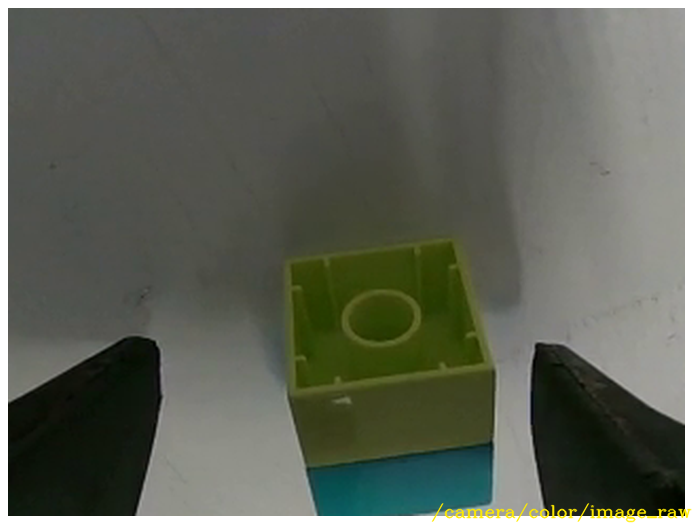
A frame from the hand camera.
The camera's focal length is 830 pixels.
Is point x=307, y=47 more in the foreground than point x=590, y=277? yes
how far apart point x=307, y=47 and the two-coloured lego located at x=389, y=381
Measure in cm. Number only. 5.2
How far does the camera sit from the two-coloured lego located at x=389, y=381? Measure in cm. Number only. 12.7
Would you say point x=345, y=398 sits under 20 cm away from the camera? yes
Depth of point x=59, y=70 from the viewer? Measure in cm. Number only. 12.3
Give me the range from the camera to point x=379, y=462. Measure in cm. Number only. 13.9
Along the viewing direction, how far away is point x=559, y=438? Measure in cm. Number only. 12.2
